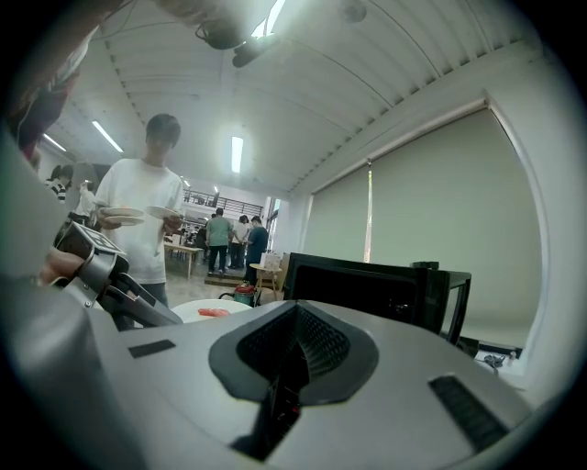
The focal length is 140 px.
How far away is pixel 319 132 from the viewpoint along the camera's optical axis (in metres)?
1.907

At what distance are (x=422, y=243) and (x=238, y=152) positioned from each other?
9.344 ft

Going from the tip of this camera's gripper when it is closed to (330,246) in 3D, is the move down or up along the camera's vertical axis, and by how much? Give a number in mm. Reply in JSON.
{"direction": "down", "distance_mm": 185}

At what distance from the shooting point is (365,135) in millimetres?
1665

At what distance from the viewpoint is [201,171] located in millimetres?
3182

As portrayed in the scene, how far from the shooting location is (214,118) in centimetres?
167.3

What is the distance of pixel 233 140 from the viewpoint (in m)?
1.774

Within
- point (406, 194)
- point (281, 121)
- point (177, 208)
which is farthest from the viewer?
point (281, 121)

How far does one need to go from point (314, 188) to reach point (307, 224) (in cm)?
85.8

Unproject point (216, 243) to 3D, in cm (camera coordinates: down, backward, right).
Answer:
(24.5, -298.5, -187.3)

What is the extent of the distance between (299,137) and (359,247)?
202.3cm

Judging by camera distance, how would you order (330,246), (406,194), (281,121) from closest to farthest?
1. (406,194)
2. (281,121)
3. (330,246)

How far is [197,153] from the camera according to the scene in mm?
2534

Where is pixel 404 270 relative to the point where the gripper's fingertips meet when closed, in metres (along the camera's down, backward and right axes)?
(0.027, -0.142, 0.240)

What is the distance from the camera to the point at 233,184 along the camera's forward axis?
11.850ft

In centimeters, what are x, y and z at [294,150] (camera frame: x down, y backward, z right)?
(-158.8, -240.8, -3.4)

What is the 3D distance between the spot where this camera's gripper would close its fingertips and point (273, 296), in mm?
3016

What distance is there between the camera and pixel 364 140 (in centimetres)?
169.6

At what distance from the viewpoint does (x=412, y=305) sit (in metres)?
0.235

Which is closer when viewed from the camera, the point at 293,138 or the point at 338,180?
the point at 293,138

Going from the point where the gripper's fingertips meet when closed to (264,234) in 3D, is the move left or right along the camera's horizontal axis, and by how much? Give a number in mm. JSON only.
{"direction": "left", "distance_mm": 650}

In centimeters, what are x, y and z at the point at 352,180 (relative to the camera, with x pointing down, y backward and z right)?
(-91.3, -220.6, 96.5)

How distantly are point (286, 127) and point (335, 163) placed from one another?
1.062 m

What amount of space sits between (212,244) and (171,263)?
1.355 metres

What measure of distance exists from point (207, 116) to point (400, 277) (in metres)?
2.925

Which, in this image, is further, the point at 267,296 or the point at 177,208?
the point at 267,296
